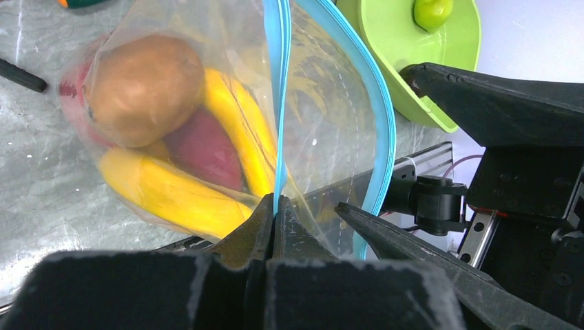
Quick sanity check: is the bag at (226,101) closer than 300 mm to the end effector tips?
yes
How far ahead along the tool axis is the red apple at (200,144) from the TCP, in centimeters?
approx. 8.4 cm
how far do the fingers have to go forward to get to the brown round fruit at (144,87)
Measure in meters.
approx. 0.083 m
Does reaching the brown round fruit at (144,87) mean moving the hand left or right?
left
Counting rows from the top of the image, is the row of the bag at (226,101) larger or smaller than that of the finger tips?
smaller
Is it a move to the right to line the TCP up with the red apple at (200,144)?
no
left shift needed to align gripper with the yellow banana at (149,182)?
yes
